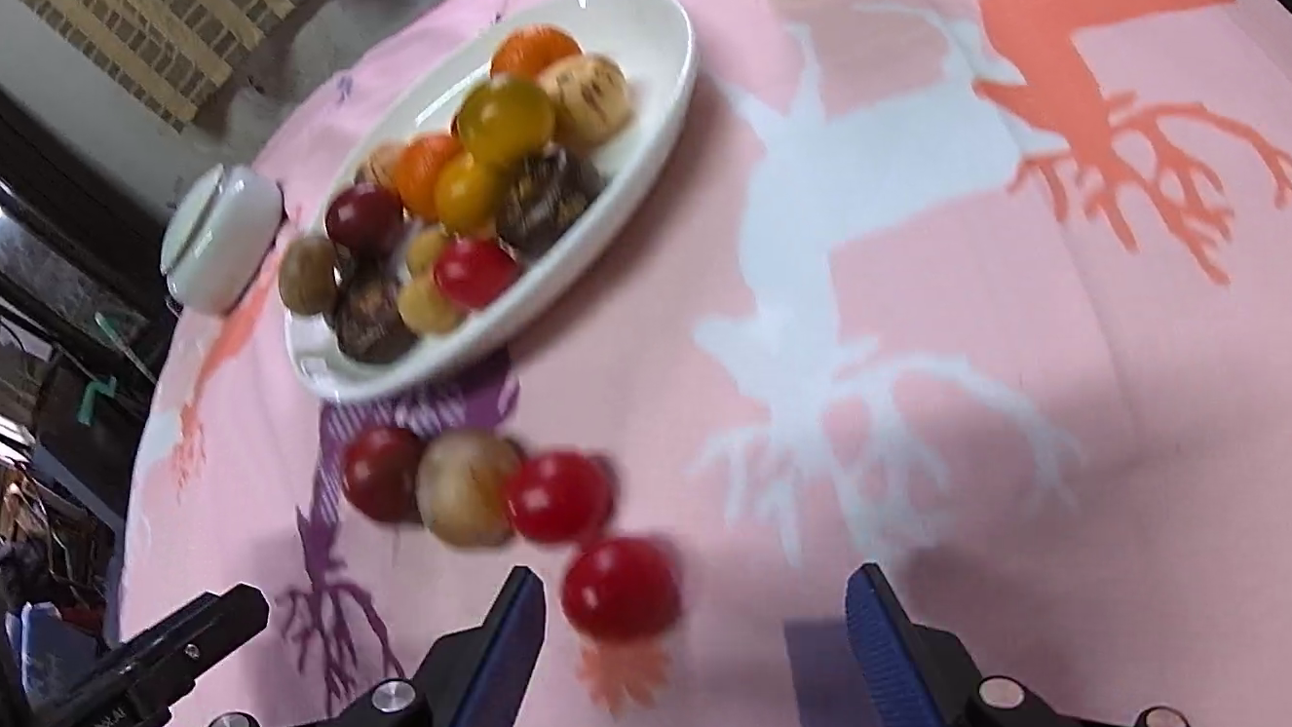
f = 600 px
versus the white dish at pixel column 627, row 23, the cherry tomato at pixel column 617, row 591 in camera depth: closer
For the cherry tomato at pixel column 617, row 591 versus the white dish at pixel column 627, row 23 in the camera frame, the vertical direction is down.
